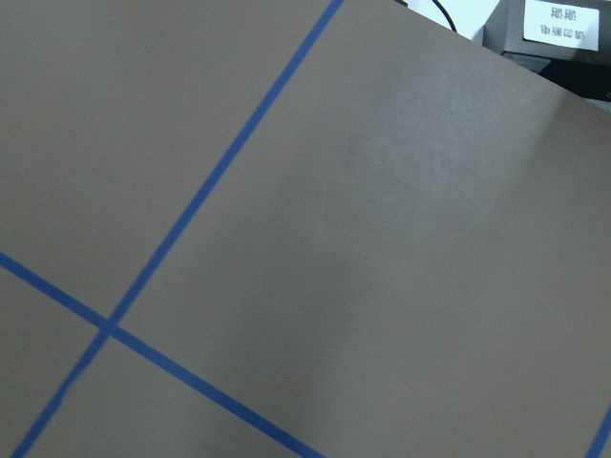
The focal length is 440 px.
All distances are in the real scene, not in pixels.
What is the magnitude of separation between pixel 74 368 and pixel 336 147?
0.965 ft

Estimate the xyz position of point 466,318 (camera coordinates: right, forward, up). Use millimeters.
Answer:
(137, 375, -77)

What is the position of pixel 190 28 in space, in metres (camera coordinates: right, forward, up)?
(-0.110, 0.419, 0.190)

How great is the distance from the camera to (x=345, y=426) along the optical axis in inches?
14.22

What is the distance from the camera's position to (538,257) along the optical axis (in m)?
0.385

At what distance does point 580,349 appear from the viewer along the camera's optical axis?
37.2 centimetres

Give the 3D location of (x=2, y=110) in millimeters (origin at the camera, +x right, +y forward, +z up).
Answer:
(-280, 404, 108)

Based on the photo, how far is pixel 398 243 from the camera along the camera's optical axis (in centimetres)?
38.6

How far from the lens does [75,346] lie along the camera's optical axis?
0.371 metres

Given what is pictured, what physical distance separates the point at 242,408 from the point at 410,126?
0.942 feet

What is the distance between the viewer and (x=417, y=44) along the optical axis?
418mm

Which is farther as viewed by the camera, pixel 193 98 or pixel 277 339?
pixel 193 98

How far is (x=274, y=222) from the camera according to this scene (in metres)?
0.389

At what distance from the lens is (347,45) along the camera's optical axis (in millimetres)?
417

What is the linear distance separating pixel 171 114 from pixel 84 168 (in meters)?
0.091

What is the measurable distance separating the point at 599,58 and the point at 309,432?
1.424 ft

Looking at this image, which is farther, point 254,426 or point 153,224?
point 153,224

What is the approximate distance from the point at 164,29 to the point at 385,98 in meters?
0.220

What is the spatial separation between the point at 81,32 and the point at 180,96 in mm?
118

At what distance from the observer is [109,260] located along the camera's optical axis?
383 millimetres

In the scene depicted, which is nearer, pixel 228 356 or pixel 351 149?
pixel 228 356
